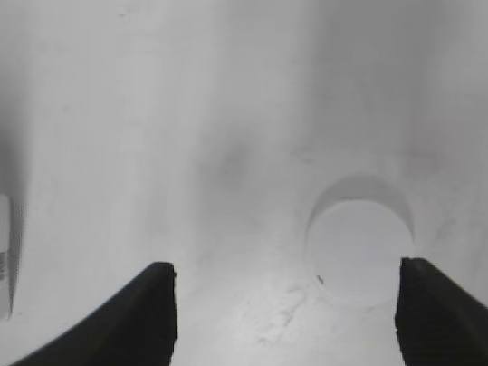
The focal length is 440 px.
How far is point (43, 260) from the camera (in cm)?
16.1
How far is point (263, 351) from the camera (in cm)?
16.1
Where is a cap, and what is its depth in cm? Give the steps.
Location: (358, 238)
Edges: (344, 304), (375, 177)
Size in the image = √((375 − 344)² + (304 − 177)²) = 131 px
Physical size ≈ 4.6 cm
Depth = focal length × physical size ÷ size in the image = 440 × 4.6 ÷ 131 = 15.5 cm
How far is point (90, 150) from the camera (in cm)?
15.3
